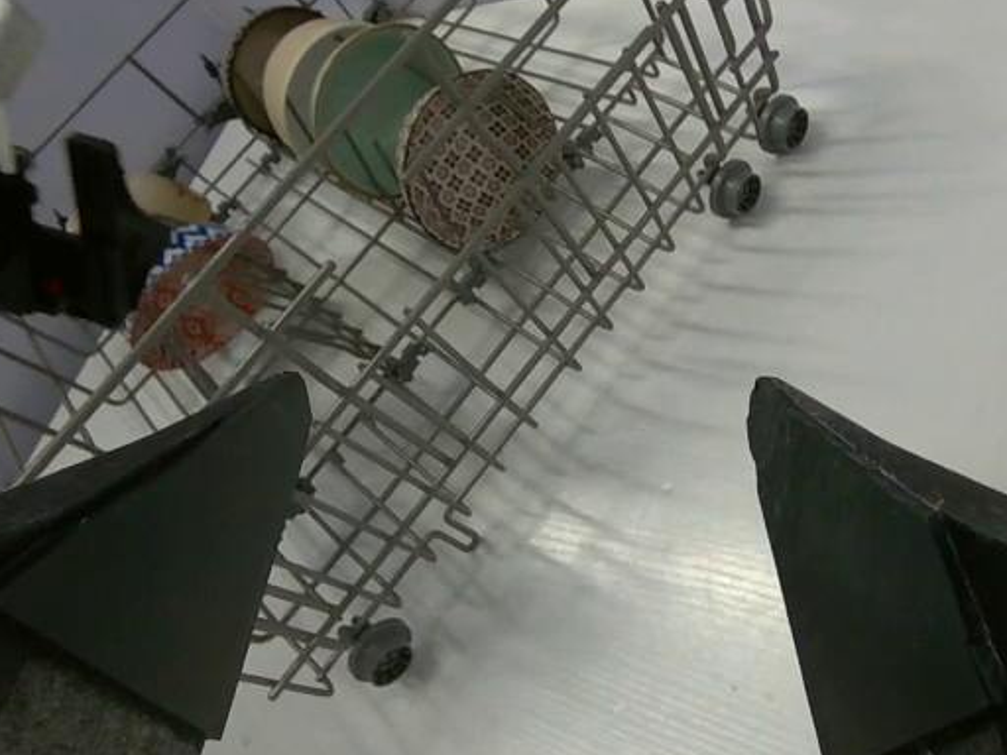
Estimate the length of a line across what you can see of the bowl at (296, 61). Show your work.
Real size ~ 9.1 cm
Opposite edges: (276, 132), (329, 18)
Size in pixels = sqrt((329 - 276)**2 + (132 - 18)**2) = 126 px
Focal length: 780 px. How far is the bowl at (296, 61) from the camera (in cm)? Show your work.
Distance from the camera = focal length * real size / size in pixels = 780 * 9.1 / 126 = 56.3 cm
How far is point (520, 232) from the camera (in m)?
0.518
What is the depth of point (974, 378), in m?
0.364
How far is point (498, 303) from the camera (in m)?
0.503
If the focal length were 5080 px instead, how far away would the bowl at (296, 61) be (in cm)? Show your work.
Distance from the camera = focal length * real size / size in pixels = 5080 * 9.1 / 126 = 366.9 cm
